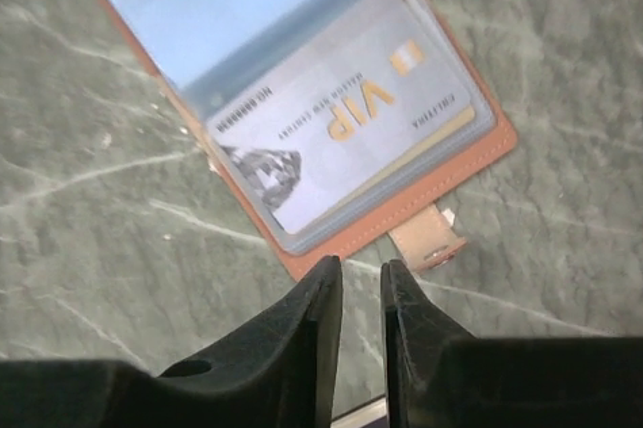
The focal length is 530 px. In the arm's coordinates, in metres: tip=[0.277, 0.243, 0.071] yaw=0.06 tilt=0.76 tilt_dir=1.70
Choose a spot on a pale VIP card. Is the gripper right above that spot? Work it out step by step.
Pale VIP card: at (326, 125)
Where the gripper would land: (383, 227)
Gap right in the image ≈ -0.021 m
Gap up in the image ≈ 0.039 m
Image right, in the arm's axes = (cos(yaw), sin(yaw)) = (cos(0.06), sin(0.06)) = (0.998, 0.060)
Image up, in the arm's axes = (-sin(yaw), cos(yaw)) = (-0.060, 0.998)
Move = gap right * image right + gap up * image up = -0.021 * (0.998, 0.060) + 0.039 * (-0.060, 0.998) = (-0.023, 0.038) m
Target = tip + move = (0.277, 0.243) + (-0.023, 0.038) = (0.254, 0.281) m
Distance to move = sqrt((-0.023)^2 + 0.038^2) = 0.044 m
Lined up (within 0.02 m)? 0.044 >= 0.02, so no
